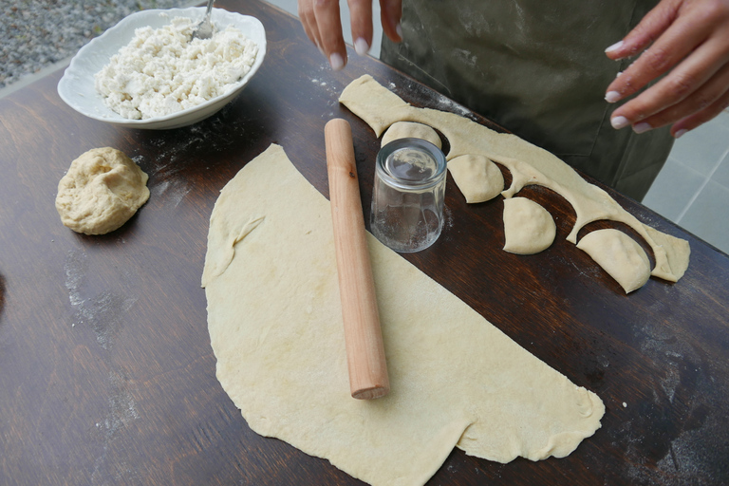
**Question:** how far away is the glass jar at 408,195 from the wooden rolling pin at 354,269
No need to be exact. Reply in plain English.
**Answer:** About 9 cm apart.

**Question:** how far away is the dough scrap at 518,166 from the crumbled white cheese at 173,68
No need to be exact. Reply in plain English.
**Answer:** About 40 cm apart.

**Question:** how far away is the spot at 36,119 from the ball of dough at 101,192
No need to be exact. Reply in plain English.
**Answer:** About 18 cm apart.

